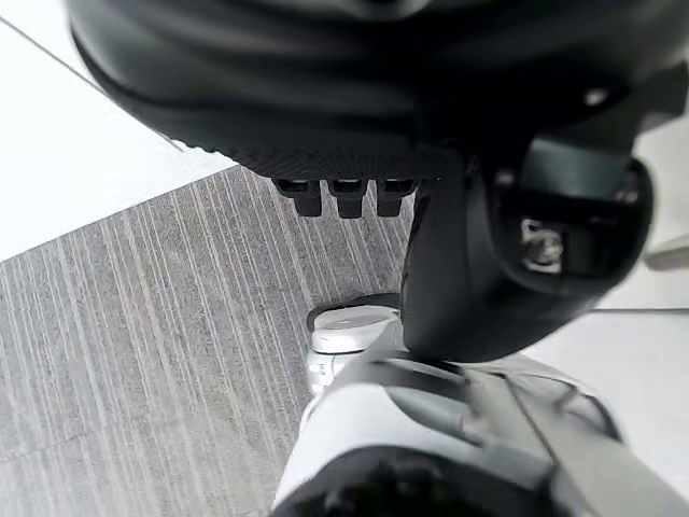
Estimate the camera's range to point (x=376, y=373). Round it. 9 centimeters
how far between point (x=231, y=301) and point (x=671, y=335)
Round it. 59 centimeters
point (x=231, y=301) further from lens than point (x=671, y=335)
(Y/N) Y
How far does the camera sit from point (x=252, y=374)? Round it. 59 centimeters
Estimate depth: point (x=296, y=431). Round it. 58 centimeters
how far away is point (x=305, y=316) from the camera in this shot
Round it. 59 centimeters
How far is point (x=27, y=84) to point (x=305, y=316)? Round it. 46 centimeters
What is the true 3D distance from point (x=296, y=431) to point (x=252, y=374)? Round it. 13 centimeters
